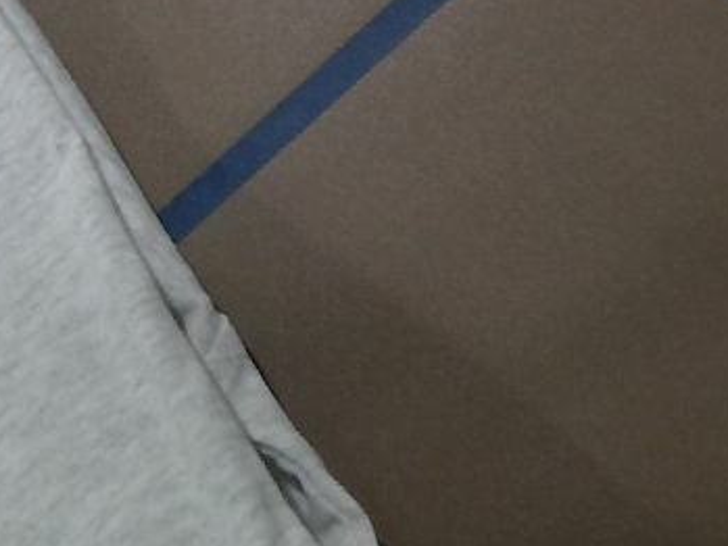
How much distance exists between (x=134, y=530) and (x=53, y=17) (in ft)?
0.459

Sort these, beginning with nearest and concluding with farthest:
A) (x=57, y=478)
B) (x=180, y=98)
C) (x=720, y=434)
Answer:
(x=720, y=434) → (x=57, y=478) → (x=180, y=98)

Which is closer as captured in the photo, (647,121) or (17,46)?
(647,121)

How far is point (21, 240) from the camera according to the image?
0.236m

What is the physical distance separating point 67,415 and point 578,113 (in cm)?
13.6

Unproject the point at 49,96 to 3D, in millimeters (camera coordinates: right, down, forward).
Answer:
(-80, -45, 242)

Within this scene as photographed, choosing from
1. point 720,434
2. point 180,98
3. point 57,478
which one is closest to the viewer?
point 720,434

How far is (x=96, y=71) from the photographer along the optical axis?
253 millimetres

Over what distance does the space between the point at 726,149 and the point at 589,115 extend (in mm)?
30

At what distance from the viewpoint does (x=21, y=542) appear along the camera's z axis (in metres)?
0.219

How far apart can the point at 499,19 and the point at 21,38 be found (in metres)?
0.124

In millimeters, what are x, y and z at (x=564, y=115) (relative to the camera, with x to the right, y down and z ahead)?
(45, -36, 219)

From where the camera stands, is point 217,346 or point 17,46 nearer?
point 217,346

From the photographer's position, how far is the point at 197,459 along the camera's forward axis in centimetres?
21.3

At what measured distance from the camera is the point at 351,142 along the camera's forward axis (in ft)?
0.756

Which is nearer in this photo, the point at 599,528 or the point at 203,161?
the point at 599,528

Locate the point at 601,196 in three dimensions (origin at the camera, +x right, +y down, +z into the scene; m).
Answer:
(0.052, -0.017, 0.212)

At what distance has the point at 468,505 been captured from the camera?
20.5 centimetres

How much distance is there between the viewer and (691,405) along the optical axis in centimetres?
19.8

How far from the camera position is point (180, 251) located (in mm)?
235

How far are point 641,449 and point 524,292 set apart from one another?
0.040 m

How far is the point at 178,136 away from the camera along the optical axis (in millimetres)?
243

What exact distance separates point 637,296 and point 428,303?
0.045 m
